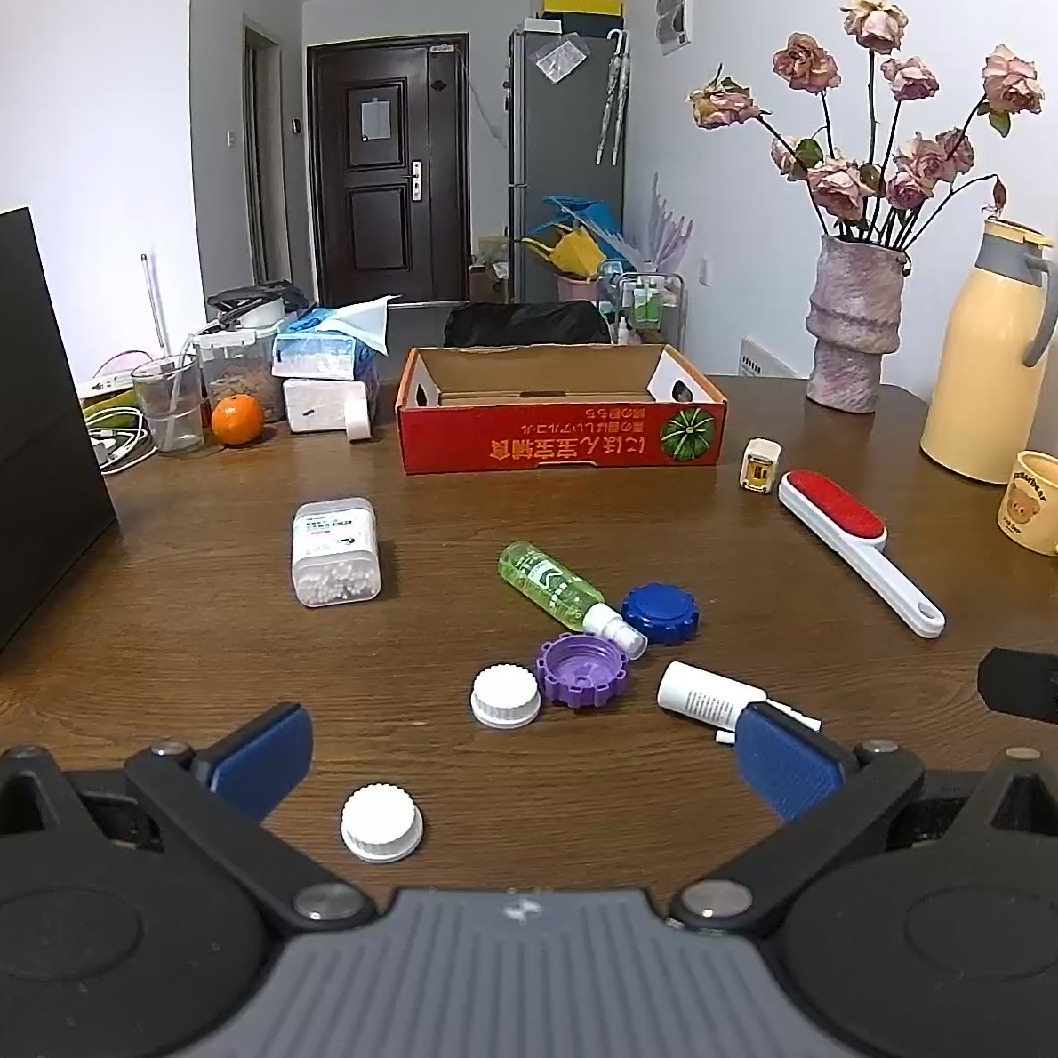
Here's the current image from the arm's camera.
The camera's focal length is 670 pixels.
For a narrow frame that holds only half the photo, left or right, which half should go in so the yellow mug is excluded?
Left.
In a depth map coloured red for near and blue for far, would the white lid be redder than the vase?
Yes.
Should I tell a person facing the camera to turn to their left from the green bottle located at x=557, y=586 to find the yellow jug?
Yes.
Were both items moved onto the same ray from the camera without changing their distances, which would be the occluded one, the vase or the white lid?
The vase.
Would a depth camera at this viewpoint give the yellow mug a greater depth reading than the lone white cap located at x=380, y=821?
Yes.
